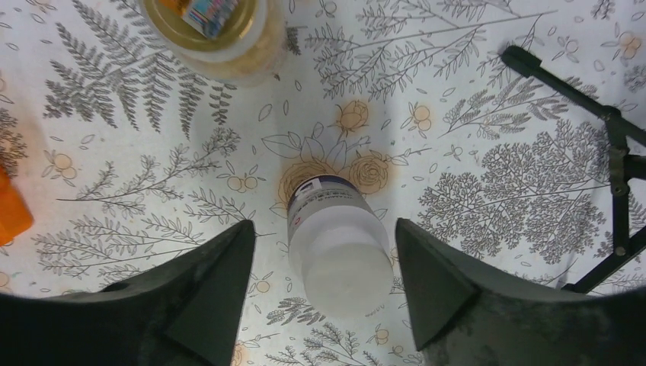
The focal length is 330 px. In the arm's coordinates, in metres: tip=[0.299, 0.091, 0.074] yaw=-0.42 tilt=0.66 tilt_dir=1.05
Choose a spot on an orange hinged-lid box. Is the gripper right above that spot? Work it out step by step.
Orange hinged-lid box: pixel (17, 220)
Where the gripper would land: (324, 227)
Offset right in the image ≈ -0.182 m
Offset up in the image ≈ -0.011 m, after correcting for the viewing angle (in raw pixels, the point is above the landing spot)
Image right, in the arm's axes = (cos(yaw), sin(yaw)) = (cos(-0.42), sin(-0.42)) = (0.913, -0.408)
Image up, in the arm's axes = (-sin(yaw), cos(yaw)) = (0.408, 0.913)
Move = offset right · image right + offset up · image up = -0.182 · (0.913, -0.408) + (-0.011) · (0.408, 0.913) = (-0.171, 0.064) m
Target = tip + move = (0.299, 0.091) + (-0.171, 0.064) = (0.128, 0.155) m
Length of the move = √((-0.171)² + 0.064²) = 0.183 m
Lined up (within 0.02 m)? 0.183 ≥ 0.02, so no
